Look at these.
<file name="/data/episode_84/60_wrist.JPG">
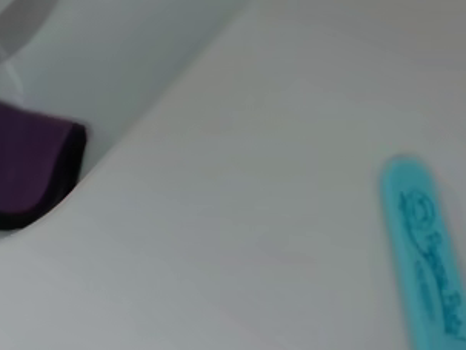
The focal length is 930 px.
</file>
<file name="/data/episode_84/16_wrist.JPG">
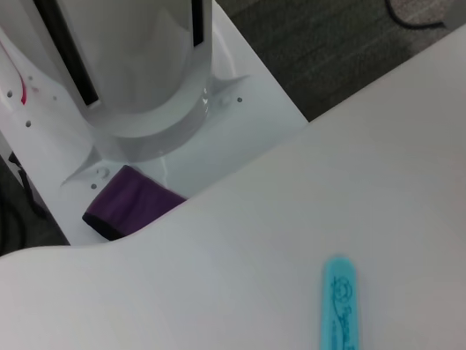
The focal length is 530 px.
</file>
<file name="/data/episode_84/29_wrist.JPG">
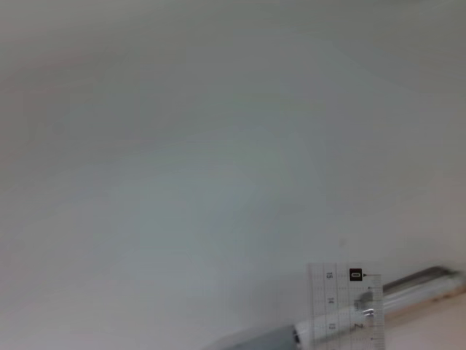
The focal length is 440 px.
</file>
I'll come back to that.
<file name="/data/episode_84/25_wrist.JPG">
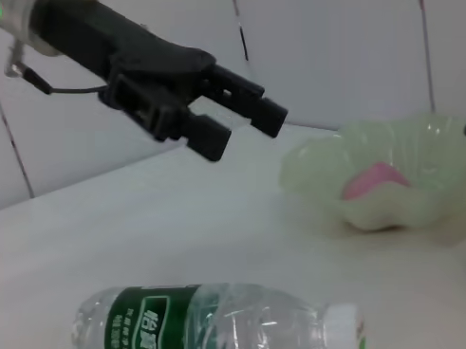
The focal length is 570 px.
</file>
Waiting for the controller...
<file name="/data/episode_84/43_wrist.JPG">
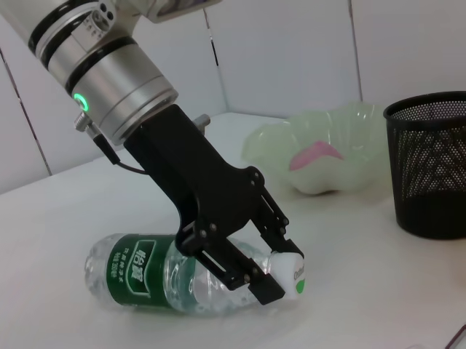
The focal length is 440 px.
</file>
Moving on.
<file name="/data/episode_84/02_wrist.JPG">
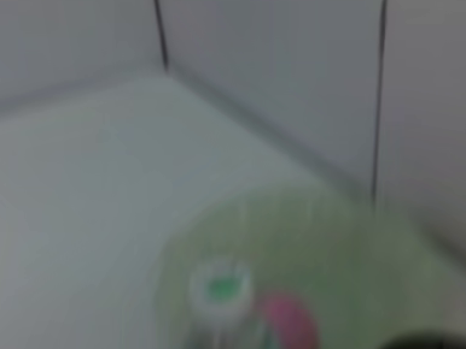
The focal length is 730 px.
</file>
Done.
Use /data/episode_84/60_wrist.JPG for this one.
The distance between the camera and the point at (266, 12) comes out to 275 millimetres.
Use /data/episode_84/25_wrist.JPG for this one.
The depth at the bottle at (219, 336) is 325 millimetres.
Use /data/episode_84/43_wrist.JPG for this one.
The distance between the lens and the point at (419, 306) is 300 millimetres.
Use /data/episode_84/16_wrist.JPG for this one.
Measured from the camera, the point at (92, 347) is 234 millimetres away.
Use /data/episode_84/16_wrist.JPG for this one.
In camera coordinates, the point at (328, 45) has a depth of 1201 millimetres.
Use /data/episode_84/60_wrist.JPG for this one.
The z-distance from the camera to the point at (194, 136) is 265 millimetres.
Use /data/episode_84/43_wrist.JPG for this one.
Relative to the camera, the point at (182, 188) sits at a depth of 259 millimetres.
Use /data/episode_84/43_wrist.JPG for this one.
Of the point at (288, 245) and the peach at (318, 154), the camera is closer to the point at (288, 245).
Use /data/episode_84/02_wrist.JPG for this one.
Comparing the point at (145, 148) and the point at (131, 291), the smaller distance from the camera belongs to the point at (131, 291).
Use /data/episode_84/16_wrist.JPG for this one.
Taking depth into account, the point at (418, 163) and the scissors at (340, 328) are 93 millimetres apart.
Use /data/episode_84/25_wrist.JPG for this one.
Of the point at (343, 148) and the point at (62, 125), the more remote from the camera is the point at (62, 125).
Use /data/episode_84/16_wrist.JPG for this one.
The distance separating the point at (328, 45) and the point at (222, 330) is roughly 1050 millimetres.
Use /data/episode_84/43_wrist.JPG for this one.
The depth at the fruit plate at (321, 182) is 470 millimetres.
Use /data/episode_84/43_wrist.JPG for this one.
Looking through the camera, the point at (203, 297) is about 316 millimetres away.
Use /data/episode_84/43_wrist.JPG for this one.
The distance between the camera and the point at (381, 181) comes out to 494 millimetres.
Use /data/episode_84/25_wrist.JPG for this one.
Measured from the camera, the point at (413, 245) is 463 millimetres away.
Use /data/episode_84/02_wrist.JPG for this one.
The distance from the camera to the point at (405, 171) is 643 millimetres.
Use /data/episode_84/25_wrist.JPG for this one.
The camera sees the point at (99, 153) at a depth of 919 millimetres.
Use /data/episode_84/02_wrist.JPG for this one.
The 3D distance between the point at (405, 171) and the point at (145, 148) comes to 272 millimetres.
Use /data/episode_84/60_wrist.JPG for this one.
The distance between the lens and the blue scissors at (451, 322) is 253 millimetres.
